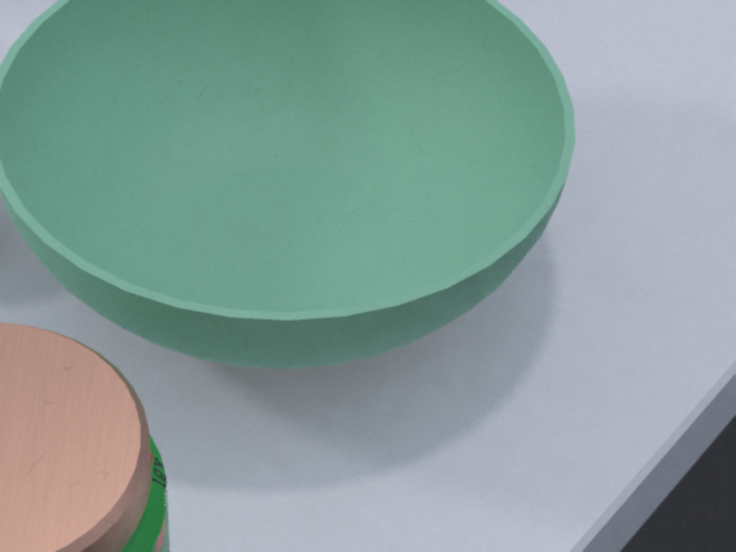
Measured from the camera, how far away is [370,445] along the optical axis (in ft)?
2.046

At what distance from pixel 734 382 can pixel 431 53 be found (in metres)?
0.147

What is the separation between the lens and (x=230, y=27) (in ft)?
2.334

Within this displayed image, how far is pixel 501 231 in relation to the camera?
658mm

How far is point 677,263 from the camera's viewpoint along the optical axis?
2.241ft

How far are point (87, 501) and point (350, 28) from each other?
10.81 inches

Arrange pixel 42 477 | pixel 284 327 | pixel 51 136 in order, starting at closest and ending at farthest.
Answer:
1. pixel 42 477
2. pixel 284 327
3. pixel 51 136

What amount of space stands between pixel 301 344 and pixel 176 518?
6.2 centimetres

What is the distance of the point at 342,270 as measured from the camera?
0.670 meters

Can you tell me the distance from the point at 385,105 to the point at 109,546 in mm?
265

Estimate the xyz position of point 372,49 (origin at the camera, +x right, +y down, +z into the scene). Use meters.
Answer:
(0.001, -0.075, 0.711)

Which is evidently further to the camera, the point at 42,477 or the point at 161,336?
the point at 161,336

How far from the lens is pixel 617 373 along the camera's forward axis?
0.648 meters

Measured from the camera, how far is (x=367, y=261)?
0.673m

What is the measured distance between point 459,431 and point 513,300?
5.8 centimetres

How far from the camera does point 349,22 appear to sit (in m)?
0.712

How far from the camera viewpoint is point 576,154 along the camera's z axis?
0.719 meters

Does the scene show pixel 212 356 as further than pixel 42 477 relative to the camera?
Yes

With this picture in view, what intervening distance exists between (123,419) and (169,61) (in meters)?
0.235

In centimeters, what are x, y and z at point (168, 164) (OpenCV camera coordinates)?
(-6.5, -3.6, 69.9)

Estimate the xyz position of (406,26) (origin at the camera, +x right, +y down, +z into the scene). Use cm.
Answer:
(1.3, -8.2, 70.5)

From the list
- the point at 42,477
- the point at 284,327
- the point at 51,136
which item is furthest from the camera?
the point at 51,136

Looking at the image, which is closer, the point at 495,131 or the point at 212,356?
the point at 212,356
